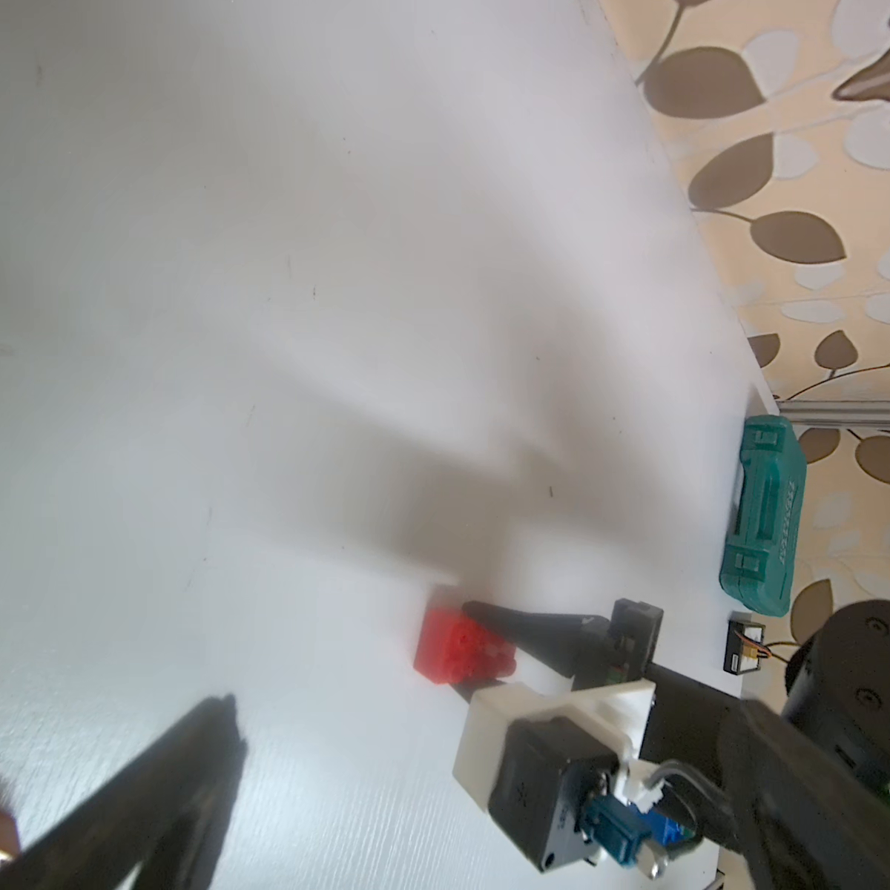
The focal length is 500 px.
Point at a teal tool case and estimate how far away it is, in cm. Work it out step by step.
Location: (759, 554)
Edges: (752, 610), (776, 416)
Size in pixels = √((776 - 752)² + (610 - 416)²) = 195 px
Physical size ≈ 24.8 cm
Depth = focal length · physical size / size in pixels = 500 · 24.8 / 195 = 63.6 cm
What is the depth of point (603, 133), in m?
0.386
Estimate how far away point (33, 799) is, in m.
0.154
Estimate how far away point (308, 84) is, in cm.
20.8
